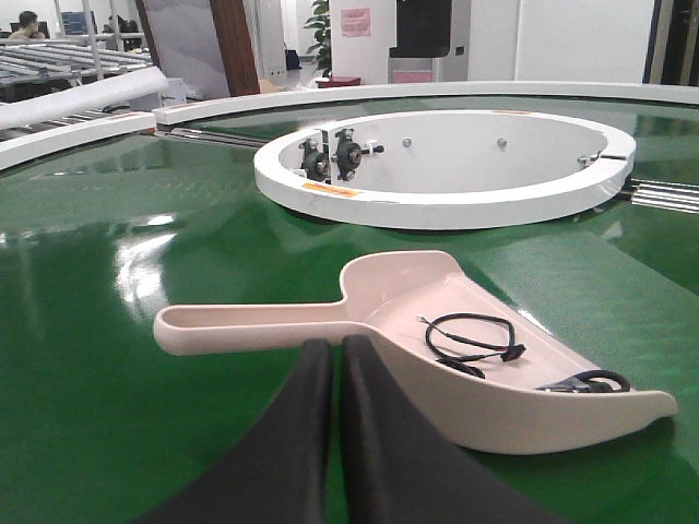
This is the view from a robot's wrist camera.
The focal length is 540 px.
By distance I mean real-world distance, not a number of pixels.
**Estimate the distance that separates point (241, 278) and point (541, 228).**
Approx. 342 mm

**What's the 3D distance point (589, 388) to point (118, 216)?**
Approx. 617 mm

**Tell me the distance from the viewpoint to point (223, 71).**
Approx. 1967 mm

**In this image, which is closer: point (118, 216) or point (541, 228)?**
Point (541, 228)

